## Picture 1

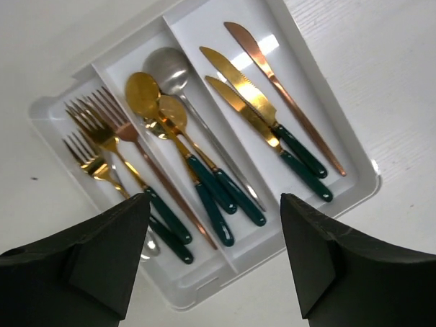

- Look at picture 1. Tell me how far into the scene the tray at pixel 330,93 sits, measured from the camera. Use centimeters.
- I'd estimate 28.1 cm.
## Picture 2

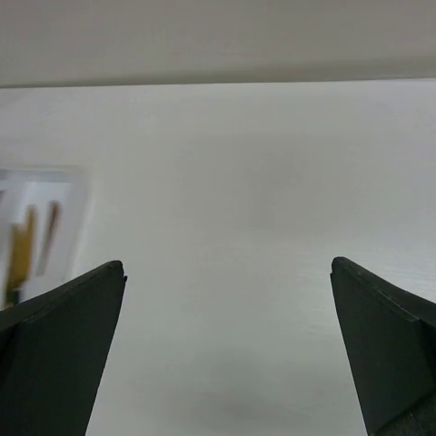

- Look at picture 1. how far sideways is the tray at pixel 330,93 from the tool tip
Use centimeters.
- Estimate: 11.3 cm to the right.
